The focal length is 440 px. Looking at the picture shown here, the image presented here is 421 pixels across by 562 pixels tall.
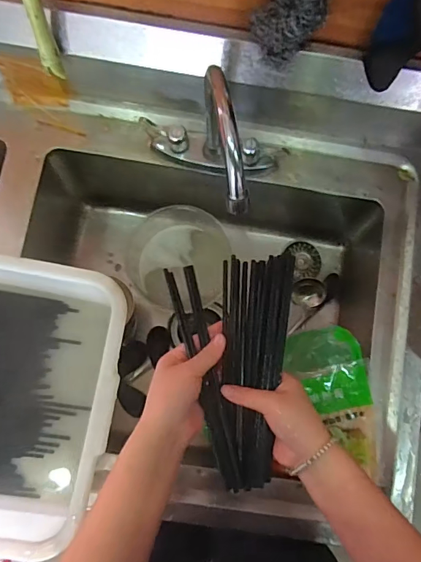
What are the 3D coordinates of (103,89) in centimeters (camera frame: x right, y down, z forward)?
(-14.7, -26.4, 65.4)

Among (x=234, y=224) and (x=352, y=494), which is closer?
(x=352, y=494)

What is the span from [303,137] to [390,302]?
0.867 feet

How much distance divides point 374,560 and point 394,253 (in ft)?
1.31

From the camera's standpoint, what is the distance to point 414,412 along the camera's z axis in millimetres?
543

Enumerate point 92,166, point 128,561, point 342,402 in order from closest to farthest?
point 128,561 → point 342,402 → point 92,166

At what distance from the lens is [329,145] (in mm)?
641

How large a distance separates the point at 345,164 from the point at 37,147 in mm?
446

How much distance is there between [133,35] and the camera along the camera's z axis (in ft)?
1.98

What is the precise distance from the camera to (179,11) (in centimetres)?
53.8

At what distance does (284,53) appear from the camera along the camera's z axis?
1.729 ft

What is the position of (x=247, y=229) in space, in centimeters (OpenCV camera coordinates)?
(6.8, -9.0, 79.6)

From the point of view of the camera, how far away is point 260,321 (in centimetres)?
44.7

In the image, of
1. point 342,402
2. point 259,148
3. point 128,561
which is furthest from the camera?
point 259,148

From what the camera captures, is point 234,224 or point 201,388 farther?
point 234,224

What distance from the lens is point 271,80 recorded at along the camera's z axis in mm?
568

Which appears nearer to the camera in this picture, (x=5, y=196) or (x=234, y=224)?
(x=5, y=196)

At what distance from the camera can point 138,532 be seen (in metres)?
0.35

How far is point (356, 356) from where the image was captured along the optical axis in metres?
0.55

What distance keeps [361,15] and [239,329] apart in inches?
14.49

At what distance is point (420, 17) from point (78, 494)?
0.57m

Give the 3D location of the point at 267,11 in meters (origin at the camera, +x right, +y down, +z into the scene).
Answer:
(0.061, -0.279, 0.484)

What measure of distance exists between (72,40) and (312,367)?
1.691 ft
